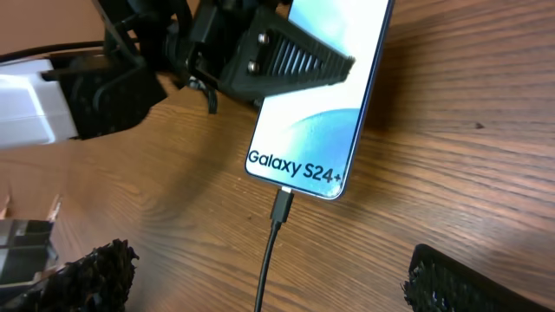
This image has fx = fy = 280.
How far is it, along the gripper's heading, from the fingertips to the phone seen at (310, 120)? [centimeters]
approx. 10.5 centimetres

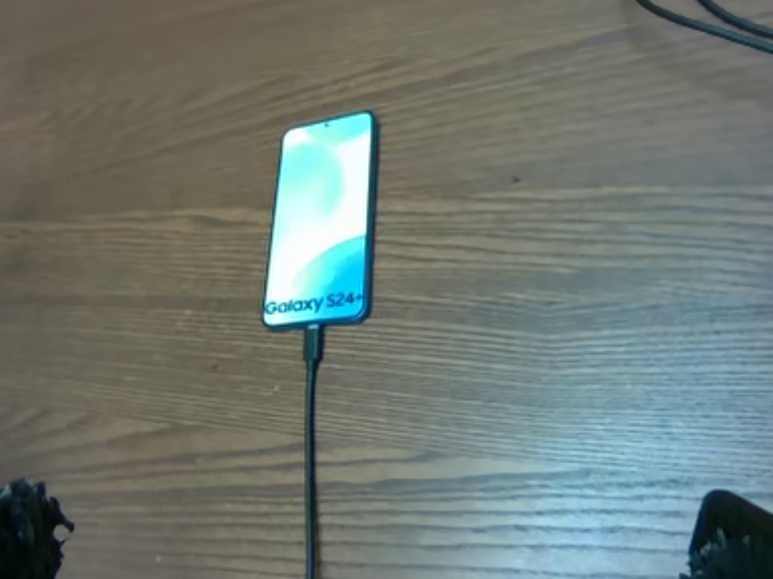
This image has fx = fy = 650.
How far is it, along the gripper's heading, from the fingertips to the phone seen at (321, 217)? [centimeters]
approx. 35.1 centimetres

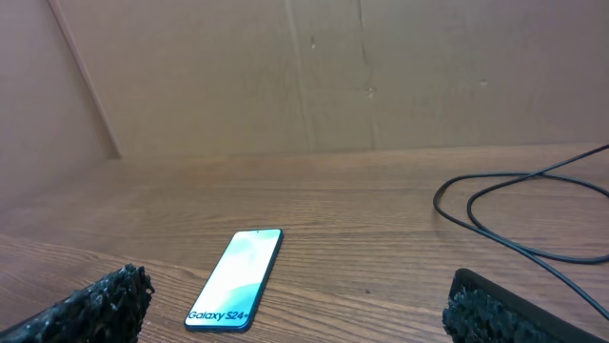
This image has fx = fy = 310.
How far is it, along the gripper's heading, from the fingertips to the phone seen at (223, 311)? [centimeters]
approx. 16.1 centimetres

